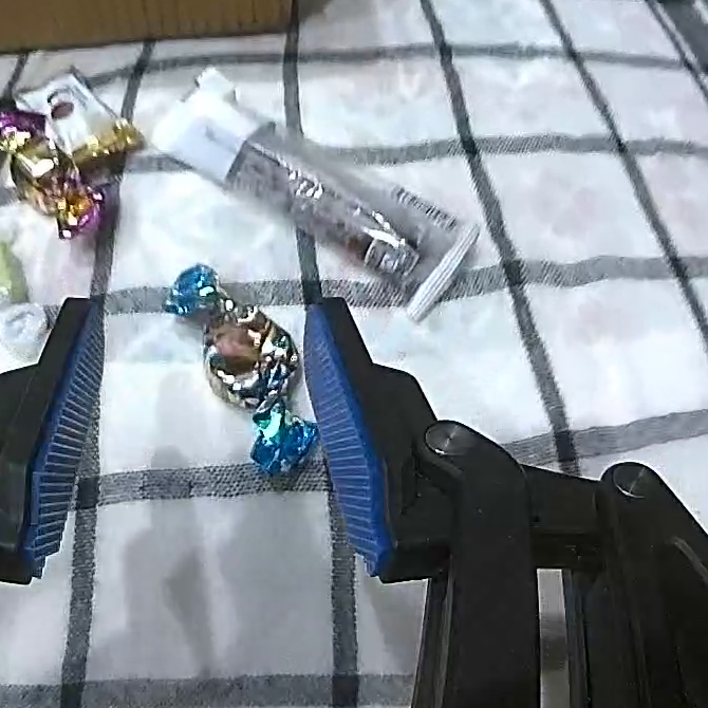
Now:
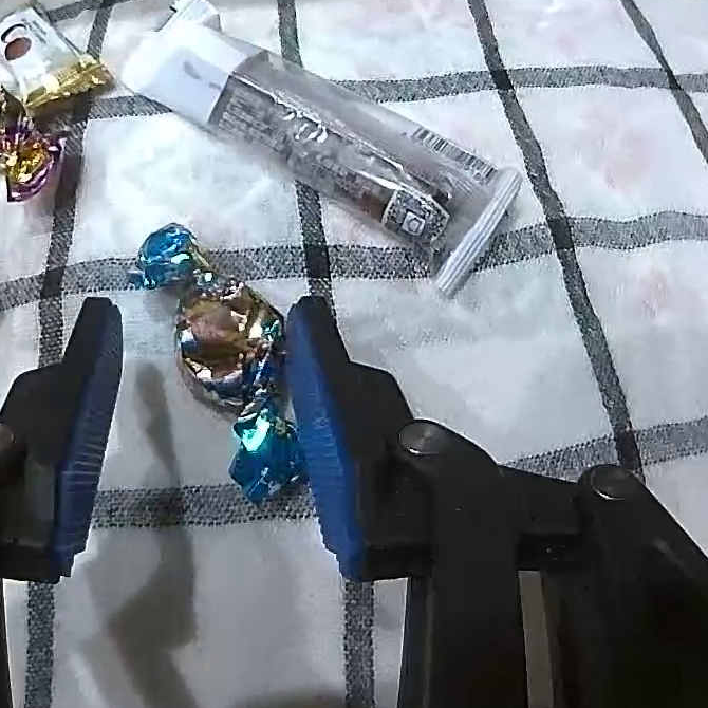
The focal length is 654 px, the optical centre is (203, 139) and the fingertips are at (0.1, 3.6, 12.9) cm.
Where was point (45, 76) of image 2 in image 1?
[87, 136]
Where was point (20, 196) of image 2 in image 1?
[70, 235]
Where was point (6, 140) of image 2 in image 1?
[57, 188]
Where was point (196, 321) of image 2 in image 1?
[221, 339]
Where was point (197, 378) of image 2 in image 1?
[222, 383]
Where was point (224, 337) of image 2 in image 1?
[243, 351]
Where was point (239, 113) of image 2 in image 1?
[251, 172]
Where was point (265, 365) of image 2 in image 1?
[277, 372]
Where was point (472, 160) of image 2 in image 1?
[439, 213]
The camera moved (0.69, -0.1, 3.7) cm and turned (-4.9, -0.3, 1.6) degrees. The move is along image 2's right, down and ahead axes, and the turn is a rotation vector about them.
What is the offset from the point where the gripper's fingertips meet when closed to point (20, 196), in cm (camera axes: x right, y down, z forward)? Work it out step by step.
Same point in image 1: (70, 235)
Lens distortion: small
With the camera's turn undone = (70, 235) rotated by (4.9, 0.3, -1.6) degrees = (77, 182)
Parallax in x = 77 - 20 = 57 px
Pixels from centre = 77 - 203 = -126 px
Depth = (focal length · move right - pixels from centre · move ahead) / parallax = (654 · 0.69 - (-126) · 3.7) / 57 = (451.26 - (-466.2)) / 57 = 917.46 / 57 = 16.1 cm
Right of the camera = (x - centre x) · depth / focal length = (20 - 203) · 16.1 / 654 = -4.5 cm
Down from the camera = (y - centre y) · depth / focal length = (196 - 139) · 16.1 / 654 = 1.4 cm
Offset = (right, down, depth) - fingertips = (-4.5, 1.4, 16.1) - (0.1, 3.6, 12.9) = (-4.6, -2.2, 3.2) cm
Would closing now pinch that exact spot? no
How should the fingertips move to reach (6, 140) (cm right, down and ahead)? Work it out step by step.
Same point in image 1: (57, 188)
Lens distortion: small
With the camera's turn undone = (57, 188) rotated by (4.9, 0.3, -1.6) degrees = (62, 136)
Parallax in x = 62 - 6 = 56 px
Pixels from centre = 62 - 203 = -141 px
Depth = (focal length · move right - pixels from centre · move ahead) / parallax = (654 · 0.69 - (-141) · 3.7) / 56 = (451.26 - (-521.7)) / 56 = 972.96 / 56 = 17.4 cm
Right of the camera ≈ -5.4 cm
Down from the camera ≈ 0.0 cm
Offset = (right, down, depth) - fingertips = (-5.4, 0.0, 17.4) - (0.1, 3.6, 12.9) = (-5.5, -3.6, 4.5) cm
Would closing now pinch that exact spot? no
